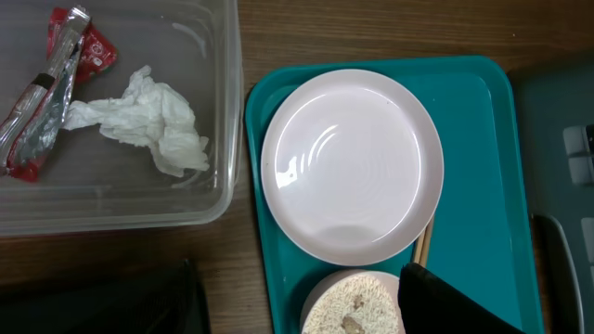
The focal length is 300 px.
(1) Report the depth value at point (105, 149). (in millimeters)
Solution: 254
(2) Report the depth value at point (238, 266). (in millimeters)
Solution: 281
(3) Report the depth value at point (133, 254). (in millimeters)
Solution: 260
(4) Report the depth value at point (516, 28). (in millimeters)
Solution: 368
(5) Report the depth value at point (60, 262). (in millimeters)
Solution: 246
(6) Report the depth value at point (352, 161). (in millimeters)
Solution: 302
